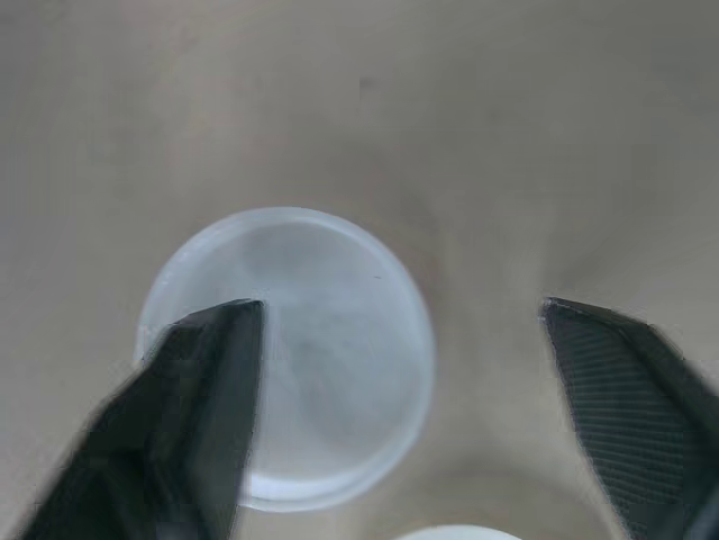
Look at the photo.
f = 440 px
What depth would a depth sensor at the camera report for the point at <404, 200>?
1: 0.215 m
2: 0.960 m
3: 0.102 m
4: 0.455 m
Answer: 3
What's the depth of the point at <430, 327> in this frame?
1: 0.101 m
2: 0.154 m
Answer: 1
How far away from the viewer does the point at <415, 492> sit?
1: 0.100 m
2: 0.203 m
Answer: 1
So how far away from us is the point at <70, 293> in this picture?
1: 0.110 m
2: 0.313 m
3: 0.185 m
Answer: 1
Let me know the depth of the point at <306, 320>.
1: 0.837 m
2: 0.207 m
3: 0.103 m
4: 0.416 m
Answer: 3
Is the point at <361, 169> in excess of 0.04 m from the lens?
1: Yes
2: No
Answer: 1
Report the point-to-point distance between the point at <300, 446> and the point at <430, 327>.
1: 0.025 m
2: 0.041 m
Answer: 2
